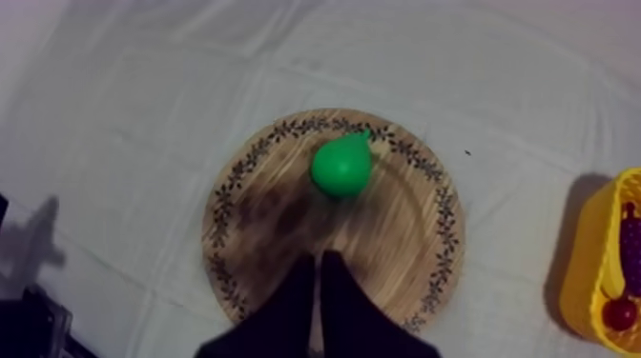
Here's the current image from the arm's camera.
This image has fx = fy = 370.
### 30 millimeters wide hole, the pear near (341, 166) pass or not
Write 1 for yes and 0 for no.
0

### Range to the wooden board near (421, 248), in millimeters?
The camera is 415 millimeters from the wooden board near (421, 248).

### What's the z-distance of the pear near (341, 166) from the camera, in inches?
Approximately 15.1 inches.

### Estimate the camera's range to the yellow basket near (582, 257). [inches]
I'd estimate 14.2 inches.

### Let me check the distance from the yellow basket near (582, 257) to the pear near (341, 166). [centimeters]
Close to 30.7 centimeters.

